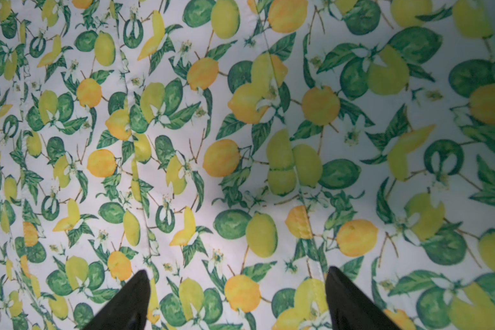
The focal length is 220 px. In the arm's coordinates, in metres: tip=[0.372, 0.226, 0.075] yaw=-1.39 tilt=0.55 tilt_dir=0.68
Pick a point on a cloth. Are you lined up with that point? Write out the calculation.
Cloth: pixel (239, 122)
Going straight down, the gripper lands at: (255, 230)
Offset right in the image: about -0.012 m
Offset up in the image: about 0.072 m
Image right, in the arm's axes = (cos(yaw), sin(yaw)) = (cos(-1.39), sin(-1.39)) = (0.180, -0.984)
Image up, in the arm's axes = (-sin(yaw), cos(yaw)) = (0.984, 0.180)
Move = offset right * image right + offset up * image up = -0.012 * (0.180, -0.984) + 0.072 * (0.984, 0.180) = (0.069, 0.025) m
Target = tip + move = (0.372, 0.226) + (0.069, 0.025) = (0.441, 0.251) m
Distance to move = sqrt(0.069^2 + 0.025^2) = 0.073 m
Lined up (within 0.02 m)? 0.073 >= 0.02, so no
